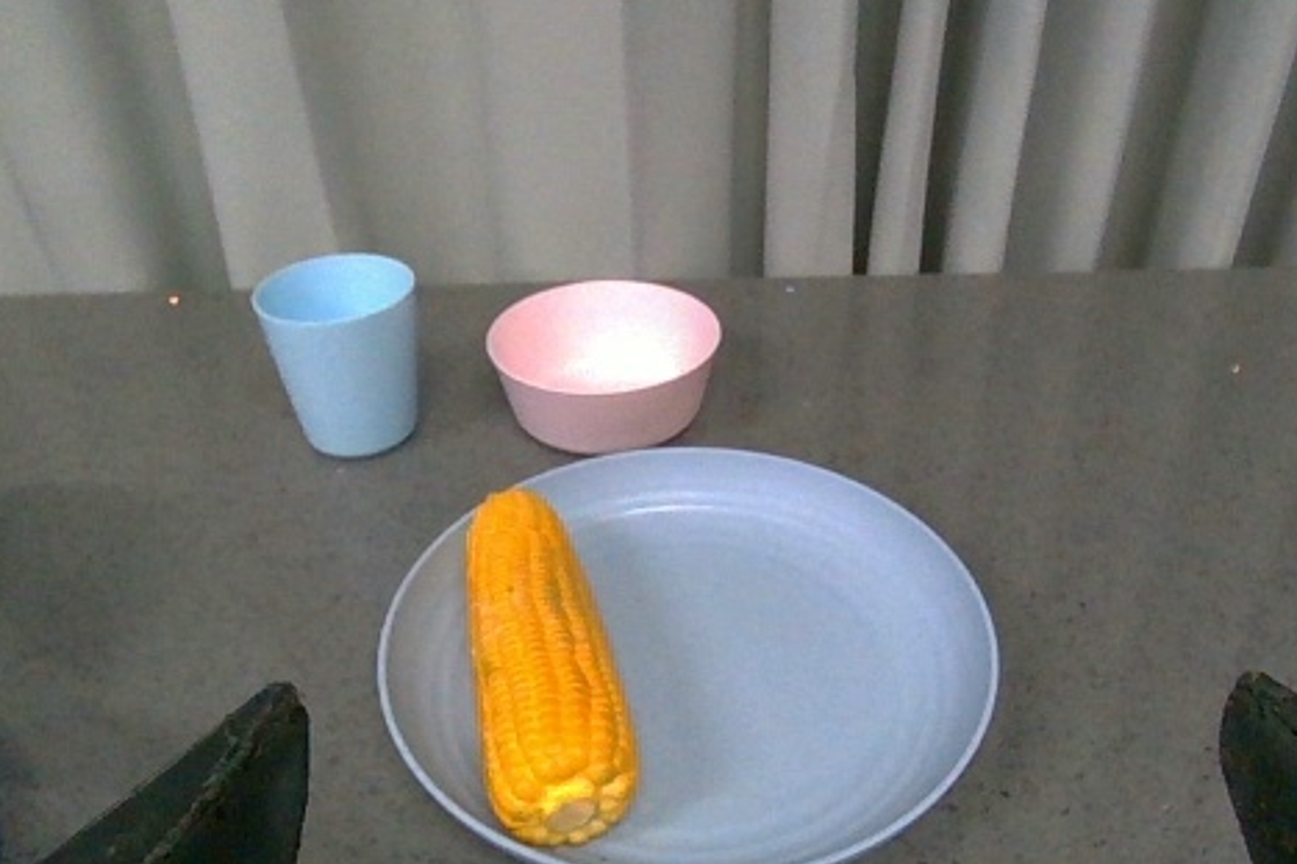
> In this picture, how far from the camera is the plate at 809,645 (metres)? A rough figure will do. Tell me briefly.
The distance between the lens and the plate at 809,645 is 0.42 m.
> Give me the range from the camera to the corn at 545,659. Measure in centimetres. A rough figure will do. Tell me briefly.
From the viewpoint of this photo, the corn at 545,659 is 36 cm away.
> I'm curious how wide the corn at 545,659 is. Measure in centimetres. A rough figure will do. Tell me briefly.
For the corn at 545,659, the width is 5 cm.
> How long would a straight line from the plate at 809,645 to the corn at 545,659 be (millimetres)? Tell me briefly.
Straight-line distance, the plate at 809,645 to the corn at 545,659: 113 mm.
